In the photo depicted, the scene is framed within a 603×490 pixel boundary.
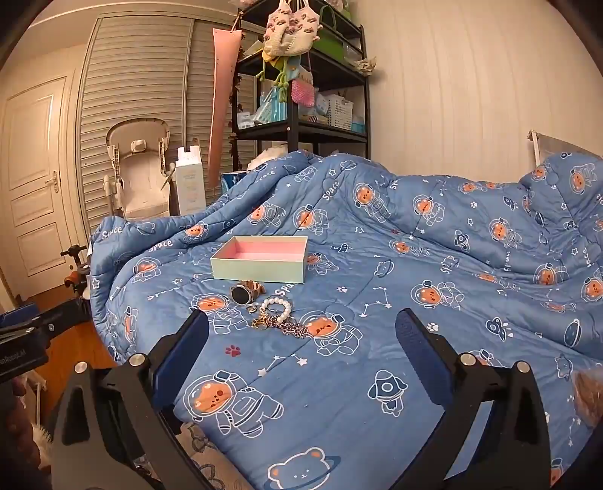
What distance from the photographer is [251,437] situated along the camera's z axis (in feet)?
0.538

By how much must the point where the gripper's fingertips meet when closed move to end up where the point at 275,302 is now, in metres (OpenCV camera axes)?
(-0.047, 0.069, 0.271)

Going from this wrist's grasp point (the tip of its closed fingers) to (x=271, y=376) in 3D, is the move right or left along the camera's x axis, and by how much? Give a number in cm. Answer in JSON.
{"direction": "left", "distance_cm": 3.7}

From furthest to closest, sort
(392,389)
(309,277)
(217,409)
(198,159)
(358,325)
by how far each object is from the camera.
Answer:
(198,159) > (309,277) > (358,325) > (392,389) > (217,409)

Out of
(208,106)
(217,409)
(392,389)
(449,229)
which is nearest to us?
(217,409)

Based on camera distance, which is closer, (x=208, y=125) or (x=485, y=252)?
(x=485, y=252)

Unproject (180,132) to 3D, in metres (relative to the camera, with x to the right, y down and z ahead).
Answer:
(-0.945, -0.872, 1.493)

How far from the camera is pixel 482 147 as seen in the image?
0.971m

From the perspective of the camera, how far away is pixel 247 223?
0.680 metres

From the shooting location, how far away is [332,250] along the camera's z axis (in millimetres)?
617

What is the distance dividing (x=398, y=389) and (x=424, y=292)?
24.1 cm

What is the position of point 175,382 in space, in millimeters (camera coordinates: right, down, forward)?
(-47, 52, 66)

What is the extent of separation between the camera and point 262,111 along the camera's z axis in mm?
1102

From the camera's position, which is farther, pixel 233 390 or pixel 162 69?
pixel 162 69

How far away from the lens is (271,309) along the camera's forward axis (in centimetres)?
38.2

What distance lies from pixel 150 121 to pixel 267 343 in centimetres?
167.7

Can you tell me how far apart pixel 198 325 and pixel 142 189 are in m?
1.689

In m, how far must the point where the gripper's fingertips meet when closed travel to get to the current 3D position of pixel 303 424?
0.155

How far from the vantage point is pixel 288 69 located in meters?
0.789

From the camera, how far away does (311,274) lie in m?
0.499

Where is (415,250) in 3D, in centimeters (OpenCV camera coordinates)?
(31.8, 1.9, 59.2)

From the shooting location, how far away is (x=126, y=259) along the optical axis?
0.481m

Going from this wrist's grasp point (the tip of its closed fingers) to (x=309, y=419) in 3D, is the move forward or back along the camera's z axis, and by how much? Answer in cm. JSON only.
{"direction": "forward", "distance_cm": 5.7}

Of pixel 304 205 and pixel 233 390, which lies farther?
pixel 304 205

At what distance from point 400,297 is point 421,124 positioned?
4.308 ft

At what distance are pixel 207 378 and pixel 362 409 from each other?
7.16 inches

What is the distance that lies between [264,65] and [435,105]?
104.1 centimetres
